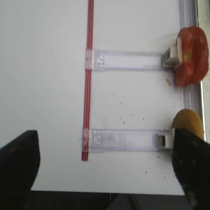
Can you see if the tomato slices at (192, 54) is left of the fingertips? No
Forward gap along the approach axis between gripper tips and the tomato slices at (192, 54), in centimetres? 21.4 cm
